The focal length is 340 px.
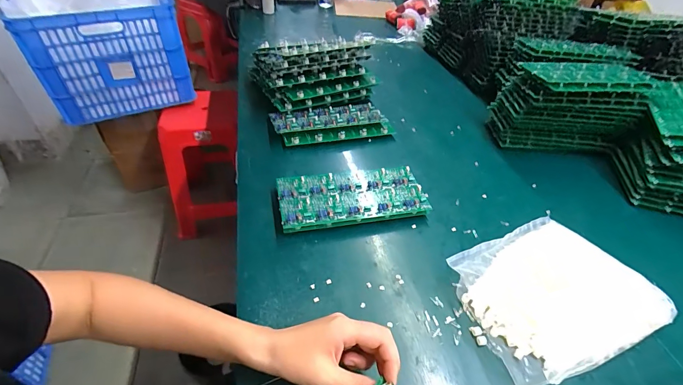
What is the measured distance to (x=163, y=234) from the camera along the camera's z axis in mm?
1522

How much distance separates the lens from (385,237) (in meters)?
0.505

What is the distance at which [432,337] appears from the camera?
0.391 m

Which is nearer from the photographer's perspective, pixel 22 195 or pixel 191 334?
pixel 191 334

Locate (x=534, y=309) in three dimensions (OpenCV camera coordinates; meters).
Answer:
(0.245, 0.148, 0.420)

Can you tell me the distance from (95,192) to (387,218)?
176.4cm

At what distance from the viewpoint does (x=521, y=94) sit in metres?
0.653

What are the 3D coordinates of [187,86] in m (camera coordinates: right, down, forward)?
(-0.559, -0.384, 1.260)

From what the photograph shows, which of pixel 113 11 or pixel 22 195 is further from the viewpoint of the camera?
pixel 22 195

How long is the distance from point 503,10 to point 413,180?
563 millimetres

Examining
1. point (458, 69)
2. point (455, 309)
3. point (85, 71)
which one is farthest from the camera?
point (85, 71)

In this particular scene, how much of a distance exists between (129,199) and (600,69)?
187.6 cm

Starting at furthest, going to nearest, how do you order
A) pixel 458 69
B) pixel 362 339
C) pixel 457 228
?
pixel 458 69, pixel 457 228, pixel 362 339

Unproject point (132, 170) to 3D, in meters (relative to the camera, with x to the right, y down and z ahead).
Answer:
(-0.991, -0.103, 1.644)

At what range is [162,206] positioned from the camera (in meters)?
1.568

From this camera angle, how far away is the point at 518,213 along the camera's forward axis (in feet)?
1.861

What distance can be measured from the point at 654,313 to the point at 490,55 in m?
0.656

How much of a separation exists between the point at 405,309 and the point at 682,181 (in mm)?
530

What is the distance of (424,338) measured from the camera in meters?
0.389

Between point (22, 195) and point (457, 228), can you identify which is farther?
point (22, 195)

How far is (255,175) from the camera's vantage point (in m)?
0.624

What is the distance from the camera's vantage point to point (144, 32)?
43.60 inches

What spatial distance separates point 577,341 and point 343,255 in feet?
0.985
